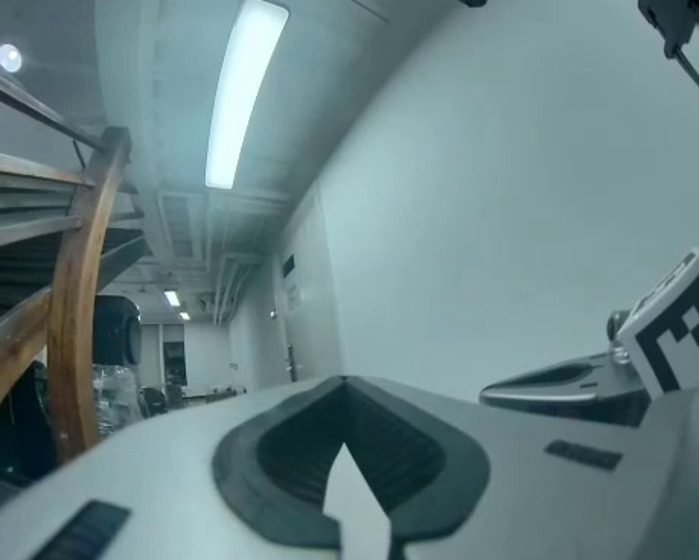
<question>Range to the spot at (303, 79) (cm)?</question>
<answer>Its depth is about 101.6 cm.</answer>
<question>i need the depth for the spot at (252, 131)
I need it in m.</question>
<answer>Somewhere near 1.268 m.</answer>
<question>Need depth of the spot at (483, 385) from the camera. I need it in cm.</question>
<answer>Close to 55.2 cm.</answer>
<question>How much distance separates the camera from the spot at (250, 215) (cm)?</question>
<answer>Around 200.2 cm.</answer>
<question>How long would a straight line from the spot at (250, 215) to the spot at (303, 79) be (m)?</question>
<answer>That's roughly 1.304 m.</answer>
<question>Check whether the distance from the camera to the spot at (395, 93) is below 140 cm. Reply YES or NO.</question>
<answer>YES</answer>
